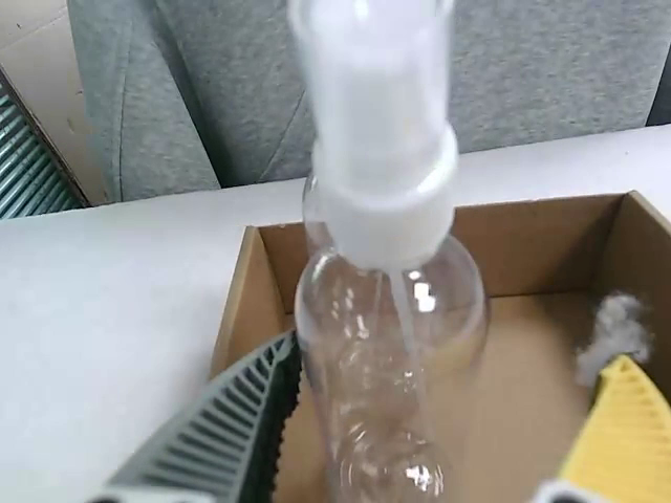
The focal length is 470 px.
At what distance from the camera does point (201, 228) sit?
1.066 ft

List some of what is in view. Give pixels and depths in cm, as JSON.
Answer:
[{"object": "cardboard box", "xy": [536, 242], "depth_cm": 21.3}]

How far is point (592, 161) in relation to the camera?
12.66 inches

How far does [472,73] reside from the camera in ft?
1.029

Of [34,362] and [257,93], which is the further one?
[257,93]

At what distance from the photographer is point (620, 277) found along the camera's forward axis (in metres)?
0.200

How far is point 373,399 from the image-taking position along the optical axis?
102 mm

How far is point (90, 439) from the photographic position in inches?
7.88

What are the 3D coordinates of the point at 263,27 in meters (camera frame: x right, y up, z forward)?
(-0.045, 0.139, 0.292)

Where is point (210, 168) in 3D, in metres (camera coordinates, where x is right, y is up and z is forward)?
(-0.096, 0.065, 0.359)

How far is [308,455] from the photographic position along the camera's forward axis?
18.2cm

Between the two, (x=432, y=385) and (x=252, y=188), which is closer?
(x=432, y=385)

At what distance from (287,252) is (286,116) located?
0.143m

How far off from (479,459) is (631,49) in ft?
0.938

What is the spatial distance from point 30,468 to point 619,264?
0.847ft

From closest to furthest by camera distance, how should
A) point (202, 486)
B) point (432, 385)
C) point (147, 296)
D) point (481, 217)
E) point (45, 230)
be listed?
point (202, 486), point (432, 385), point (481, 217), point (147, 296), point (45, 230)

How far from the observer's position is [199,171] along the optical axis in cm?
35.8

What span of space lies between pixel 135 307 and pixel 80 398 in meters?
0.061
